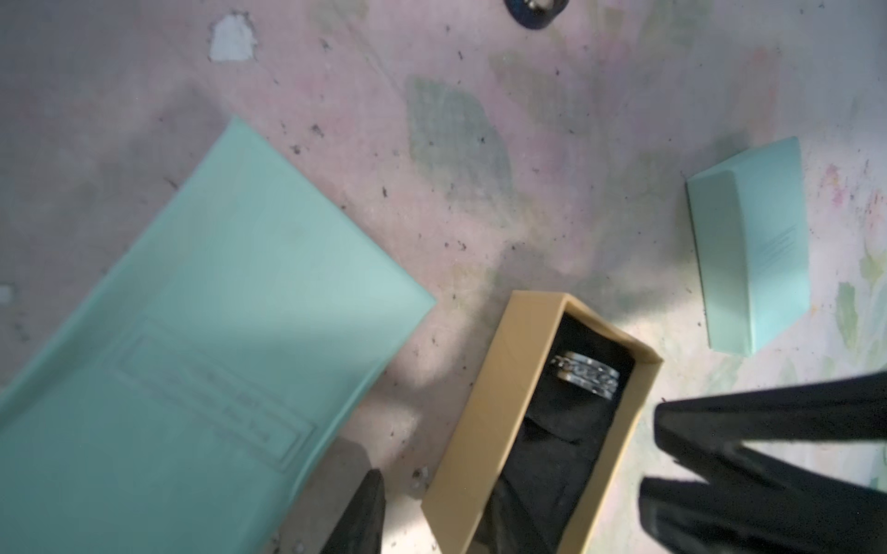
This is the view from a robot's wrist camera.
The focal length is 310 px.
required gripper move to reach the mint-green lift-off lid box seen at [241, 360] ... Left: 36 mm, up: 52 mm and back: 16 mm
